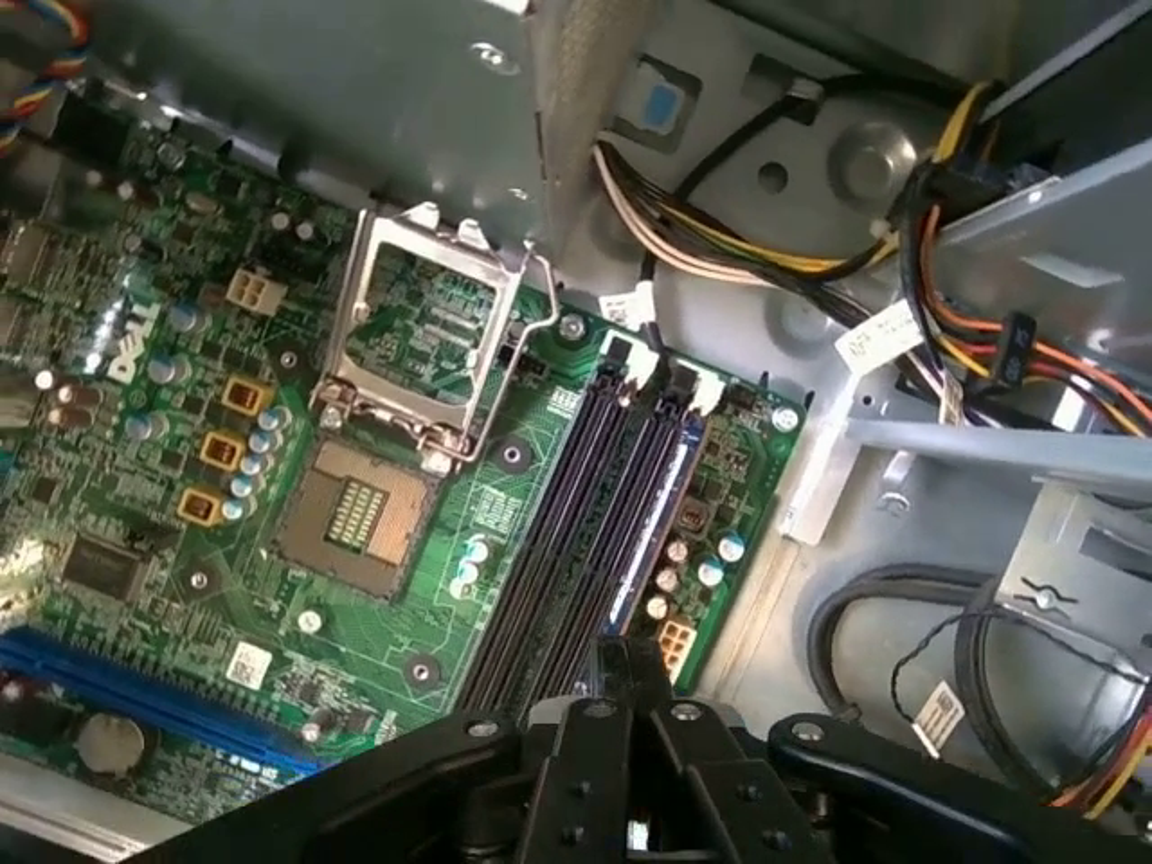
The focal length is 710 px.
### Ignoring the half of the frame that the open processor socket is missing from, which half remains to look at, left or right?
left

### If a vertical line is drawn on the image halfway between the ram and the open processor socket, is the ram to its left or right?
right

